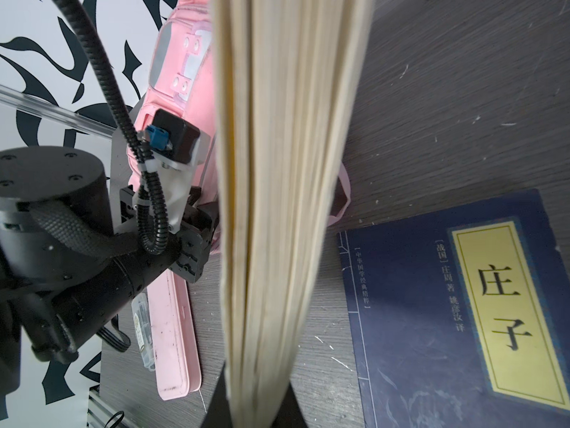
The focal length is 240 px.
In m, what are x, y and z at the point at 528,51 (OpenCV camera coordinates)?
(0.163, -0.103, 0.186)

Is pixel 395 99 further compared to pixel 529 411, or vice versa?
pixel 395 99

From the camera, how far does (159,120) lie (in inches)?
6.76

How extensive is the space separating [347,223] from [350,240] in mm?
19

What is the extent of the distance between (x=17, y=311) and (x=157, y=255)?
0.287 feet

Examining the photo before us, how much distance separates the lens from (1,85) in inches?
21.10

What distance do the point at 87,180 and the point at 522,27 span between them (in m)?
0.299

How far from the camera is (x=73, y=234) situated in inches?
4.29

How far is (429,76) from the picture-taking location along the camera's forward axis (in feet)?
0.715

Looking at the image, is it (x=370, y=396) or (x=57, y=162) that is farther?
(x=370, y=396)

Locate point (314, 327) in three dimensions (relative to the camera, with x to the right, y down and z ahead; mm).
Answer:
(28, 108, 248)

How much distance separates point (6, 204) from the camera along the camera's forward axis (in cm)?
9.5

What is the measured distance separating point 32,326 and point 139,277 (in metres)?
0.065

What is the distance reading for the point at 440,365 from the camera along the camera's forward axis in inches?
7.00

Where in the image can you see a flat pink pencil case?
(170, 334)

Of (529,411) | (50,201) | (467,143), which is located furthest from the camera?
(467,143)

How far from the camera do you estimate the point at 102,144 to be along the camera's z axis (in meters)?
0.737

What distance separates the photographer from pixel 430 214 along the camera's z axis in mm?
190
